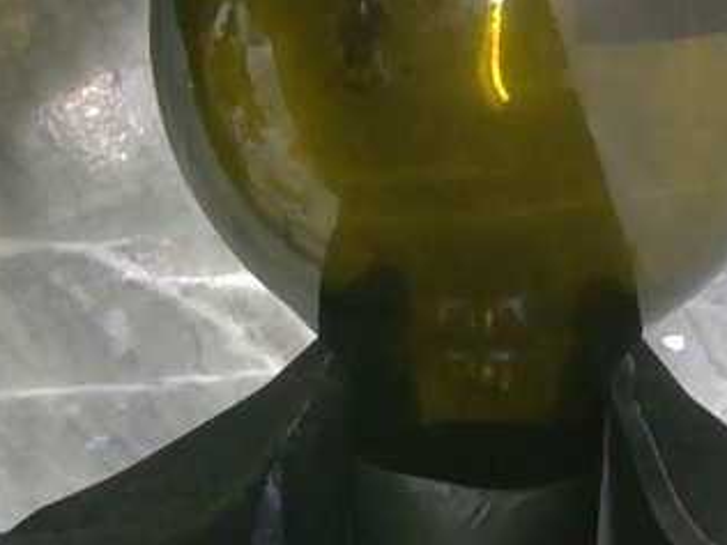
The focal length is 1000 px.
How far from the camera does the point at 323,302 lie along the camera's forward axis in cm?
11.0

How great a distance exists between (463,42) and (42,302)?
150 millimetres

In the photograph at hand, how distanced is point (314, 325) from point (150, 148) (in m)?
0.105

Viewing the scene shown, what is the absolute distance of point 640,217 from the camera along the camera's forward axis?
9.7 cm

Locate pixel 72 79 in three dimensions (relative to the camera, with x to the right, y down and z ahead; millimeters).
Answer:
(-58, -39, 211)

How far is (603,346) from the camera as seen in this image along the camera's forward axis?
0.361ft

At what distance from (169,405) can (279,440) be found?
0.121 metres

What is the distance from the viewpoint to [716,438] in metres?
0.091

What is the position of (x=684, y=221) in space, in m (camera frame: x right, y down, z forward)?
(0.033, -0.005, 0.099)

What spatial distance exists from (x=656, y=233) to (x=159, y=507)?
0.174 feet

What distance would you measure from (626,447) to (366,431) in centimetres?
3.3

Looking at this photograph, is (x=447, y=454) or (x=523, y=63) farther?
(x=447, y=454)

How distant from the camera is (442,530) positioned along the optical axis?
11.0cm

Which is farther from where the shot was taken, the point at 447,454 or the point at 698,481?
the point at 447,454

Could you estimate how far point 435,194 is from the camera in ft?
0.314

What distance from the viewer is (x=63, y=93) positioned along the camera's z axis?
0.695 feet

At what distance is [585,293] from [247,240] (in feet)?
0.120

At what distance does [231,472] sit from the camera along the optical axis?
3.55 inches

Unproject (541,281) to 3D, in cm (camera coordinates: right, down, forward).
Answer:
(1.8, 0.1, 10.1)

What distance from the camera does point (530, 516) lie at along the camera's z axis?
110mm
